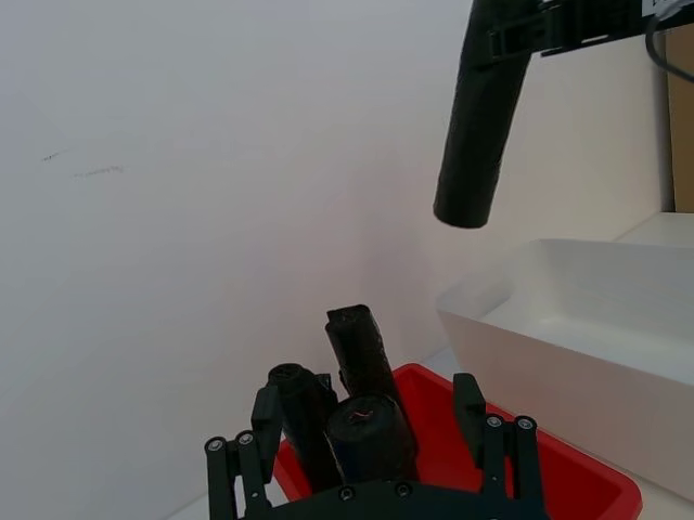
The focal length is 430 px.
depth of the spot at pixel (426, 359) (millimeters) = 583
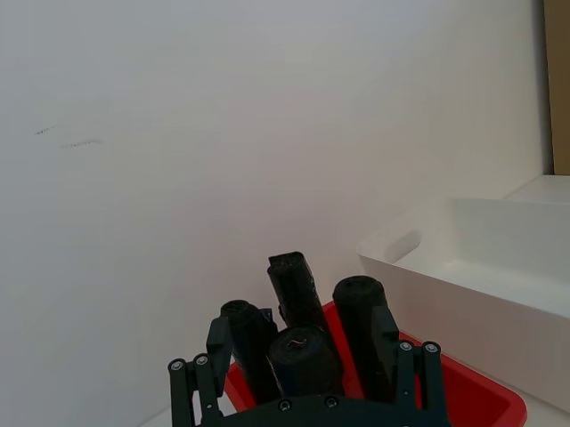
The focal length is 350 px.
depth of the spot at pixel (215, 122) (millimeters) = 450
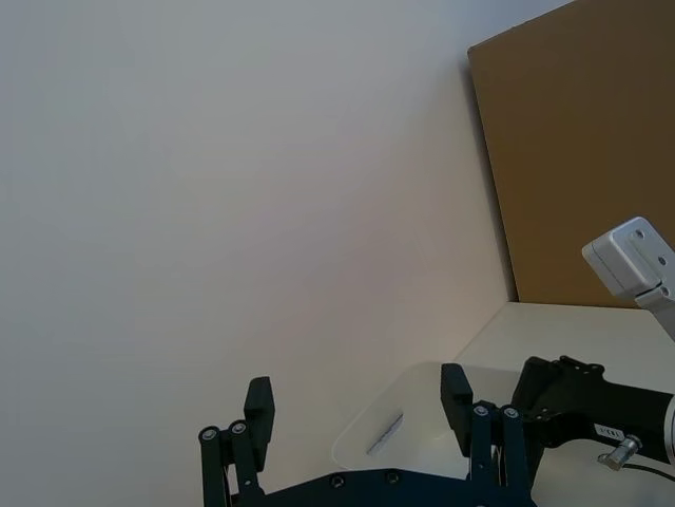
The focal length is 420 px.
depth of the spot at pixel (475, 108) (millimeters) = 823
